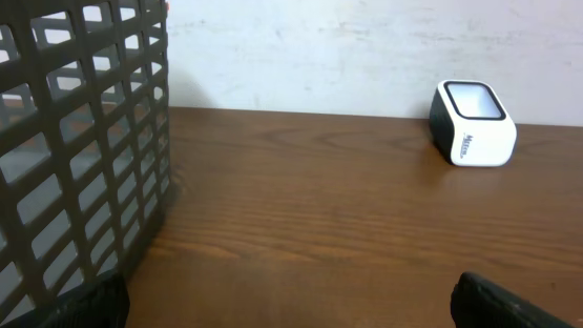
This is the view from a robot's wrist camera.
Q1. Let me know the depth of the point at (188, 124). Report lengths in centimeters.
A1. Maybe 56.2 cm.

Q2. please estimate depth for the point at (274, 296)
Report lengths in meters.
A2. 0.284 m from the camera.

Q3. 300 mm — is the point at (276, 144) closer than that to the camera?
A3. Nope

